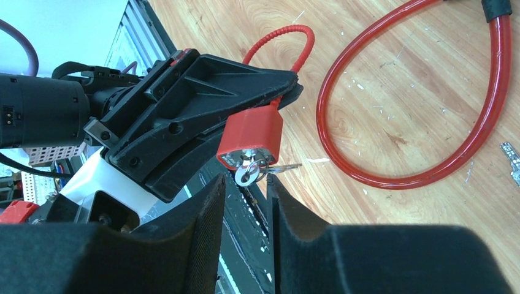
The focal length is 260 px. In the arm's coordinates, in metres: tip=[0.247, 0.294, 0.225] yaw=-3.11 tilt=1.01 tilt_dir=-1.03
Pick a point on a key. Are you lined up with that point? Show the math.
Key: at (508, 149)
Spot straight below the gripper: (247, 180)
Gap right in the picture ≈ 0.126 m
Gap up in the picture ≈ 0.012 m
Picture right, in the arm's axes = (cos(yaw), sin(yaw)) = (cos(-3.11), sin(-3.11)) = (-1.000, -0.032)
Picture up, in the arm's axes = (-sin(yaw), cos(yaw)) = (0.032, -1.000)
Move = gap right * picture right + gap up * picture up = 0.126 * (-1.000, -0.032) + 0.012 * (0.032, -1.000) = (-0.126, -0.016) m
Target = tip + move = (0.247, 0.294) + (-0.126, -0.016) = (0.121, 0.278) m
Distance to move = sqrt((-0.126)^2 + (-0.016)^2) = 0.127 m
Lined up (within 0.02 m)? 0.127 >= 0.02, so no
